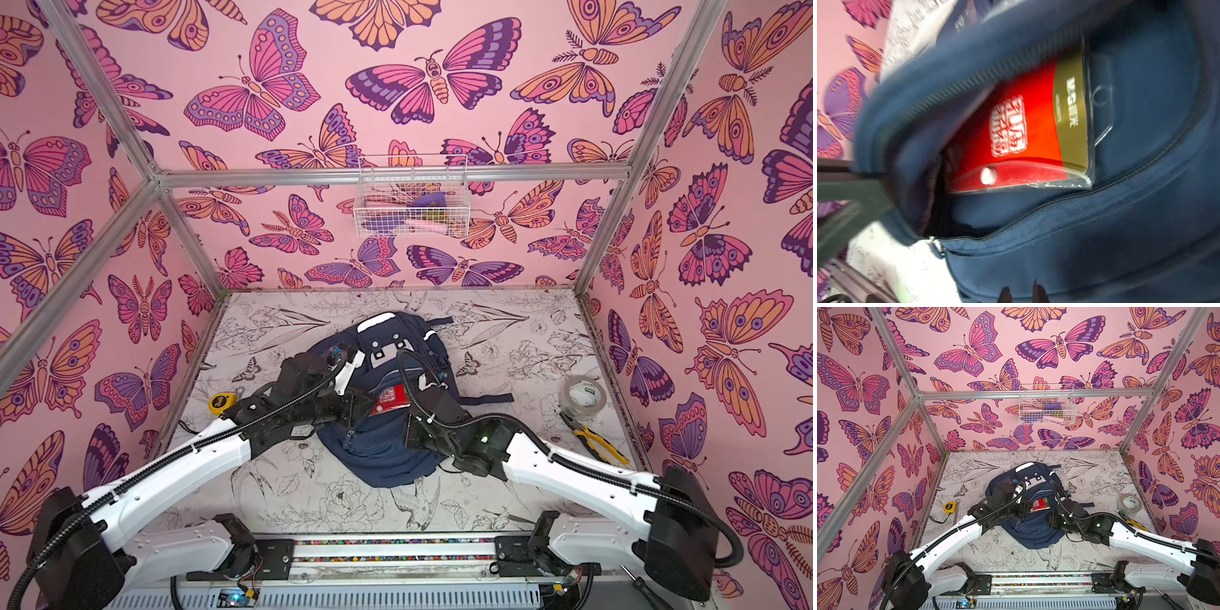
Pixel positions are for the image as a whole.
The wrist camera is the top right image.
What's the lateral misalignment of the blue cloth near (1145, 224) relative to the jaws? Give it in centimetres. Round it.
6 cm right
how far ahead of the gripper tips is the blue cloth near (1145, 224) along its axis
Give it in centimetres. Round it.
2 cm
